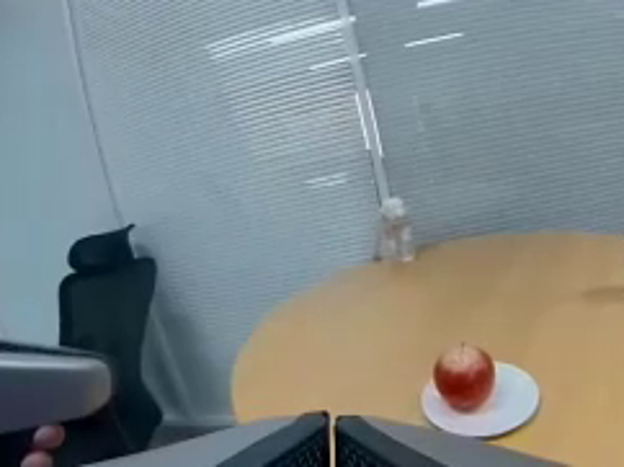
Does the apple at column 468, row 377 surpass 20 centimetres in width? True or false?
false
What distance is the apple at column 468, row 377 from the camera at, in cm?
42.3
